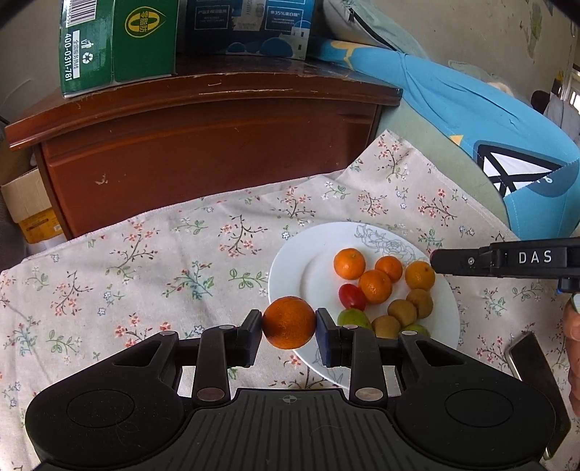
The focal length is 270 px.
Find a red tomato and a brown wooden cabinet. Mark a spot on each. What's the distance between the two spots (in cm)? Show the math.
Red tomato: at (351, 296), depth ≈ 23.8 cm
Brown wooden cabinet: at (203, 144), depth ≈ 27.2 cm
Offset in the image plane ≈ 21.9 cm
Depth offset = 27.2 - 23.8 = 3.4 cm
Distance = √(offset in the image plane² + depth offset²) = √(21.9² + 3.4²) = 22.2 cm
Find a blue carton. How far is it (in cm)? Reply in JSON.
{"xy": [246, 25], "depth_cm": 35.7}
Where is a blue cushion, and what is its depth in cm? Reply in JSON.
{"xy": [471, 120], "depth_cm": 25.0}
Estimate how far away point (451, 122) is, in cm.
27.5
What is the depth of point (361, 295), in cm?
24.3
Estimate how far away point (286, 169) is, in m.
0.357
